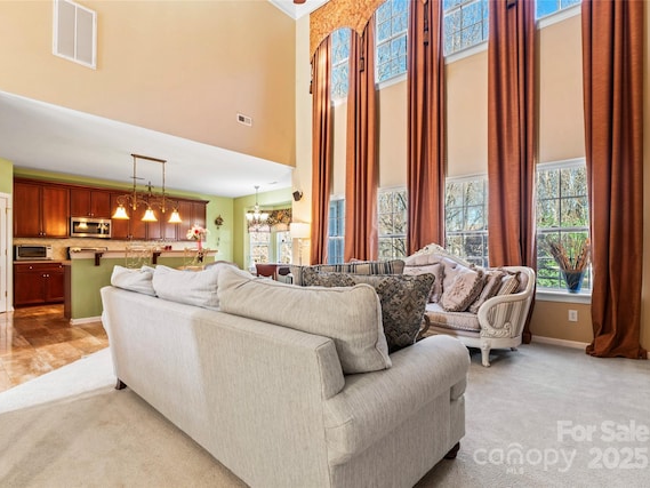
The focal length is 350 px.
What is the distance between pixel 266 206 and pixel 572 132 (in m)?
6.79

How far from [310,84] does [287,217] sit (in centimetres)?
331

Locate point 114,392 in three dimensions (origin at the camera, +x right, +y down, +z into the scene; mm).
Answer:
(-1578, 1113, 2533)

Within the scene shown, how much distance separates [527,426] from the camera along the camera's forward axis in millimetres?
2132

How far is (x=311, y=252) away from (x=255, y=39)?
3.74 metres

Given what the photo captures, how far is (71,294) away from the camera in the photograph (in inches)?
194

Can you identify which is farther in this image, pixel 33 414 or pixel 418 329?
pixel 33 414

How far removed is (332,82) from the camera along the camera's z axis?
6.19 m

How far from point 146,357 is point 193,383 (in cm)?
61

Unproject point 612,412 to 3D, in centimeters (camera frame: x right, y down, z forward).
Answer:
(187, 109, 235)

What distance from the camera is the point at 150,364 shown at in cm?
204

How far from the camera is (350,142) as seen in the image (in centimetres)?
572

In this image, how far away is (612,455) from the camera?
1873mm

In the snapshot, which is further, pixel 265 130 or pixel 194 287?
pixel 265 130

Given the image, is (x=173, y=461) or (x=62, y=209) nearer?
(x=173, y=461)

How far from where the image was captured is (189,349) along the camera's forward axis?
1.64 meters

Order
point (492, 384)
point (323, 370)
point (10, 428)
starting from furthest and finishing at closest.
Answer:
1. point (492, 384)
2. point (10, 428)
3. point (323, 370)

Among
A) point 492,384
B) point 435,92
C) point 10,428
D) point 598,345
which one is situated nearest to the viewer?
point 10,428

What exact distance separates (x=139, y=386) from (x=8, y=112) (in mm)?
3783

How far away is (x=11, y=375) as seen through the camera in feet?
9.33

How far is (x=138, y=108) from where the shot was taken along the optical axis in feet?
14.3

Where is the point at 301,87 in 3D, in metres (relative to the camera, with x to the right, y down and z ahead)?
(-0.46, -2.95, 6.54)

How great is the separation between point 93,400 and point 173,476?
1214 mm
